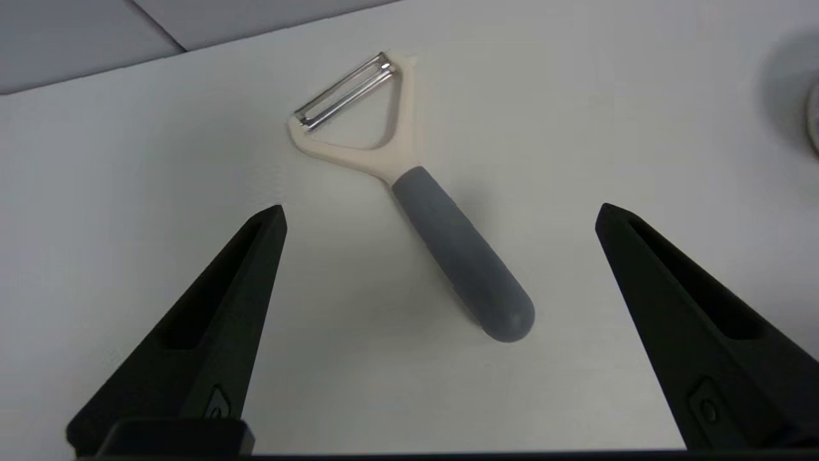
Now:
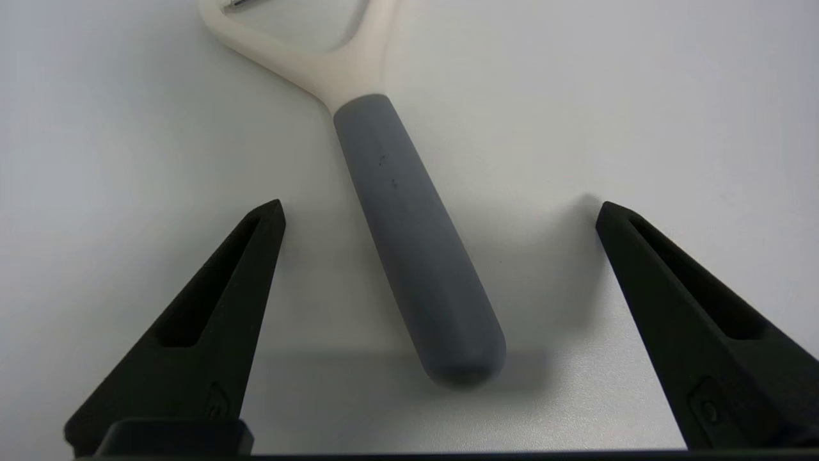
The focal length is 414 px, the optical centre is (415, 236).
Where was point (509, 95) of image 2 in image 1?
[502, 147]
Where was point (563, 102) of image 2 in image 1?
[539, 144]
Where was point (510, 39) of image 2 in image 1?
[494, 111]
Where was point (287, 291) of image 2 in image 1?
[384, 308]
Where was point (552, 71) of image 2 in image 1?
[527, 125]
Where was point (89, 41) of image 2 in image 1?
[224, 173]
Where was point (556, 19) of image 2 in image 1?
[522, 91]
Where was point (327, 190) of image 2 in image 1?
[396, 236]
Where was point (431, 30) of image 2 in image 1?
[441, 117]
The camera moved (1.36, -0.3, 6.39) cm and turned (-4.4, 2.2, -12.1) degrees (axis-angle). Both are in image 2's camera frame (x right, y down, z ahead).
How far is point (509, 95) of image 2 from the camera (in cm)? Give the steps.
Same point in image 1: (502, 147)
Lens distortion: small
Corrected for the turn = (502, 147) rotated by (4.4, -2.2, 12.1) degrees = (507, 133)
Disparity in y = 133 - 95 = 38 px
Pixels from centre = 133 - 236 = -103 px
Depth = (focal length * move down - pixels from centre * move ahead) / disparity = (414 * (-0.3) - (-103) * 6.39) / 38 = (-124.2 - (-658.17)) / 38 = 533.97 / 38 = 14.1 cm
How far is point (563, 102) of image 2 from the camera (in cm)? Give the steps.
Same point in image 1: (539, 144)
Lens distortion: small
Corrected for the turn = (539, 144) rotated by (4.4, -2.2, 12.1) degrees = (544, 138)
Disparity in y = 138 - 102 = 36 px
Pixels from centre = 138 - 236 = -98 px
Depth = (focal length * move down - pixels from centre * move ahead) / disparity = (414 * (-0.3) - (-98) * 6.39) / 36 = (-124.2 - (-626.22)) / 36 = 502.02 / 36 = 13.9 cm
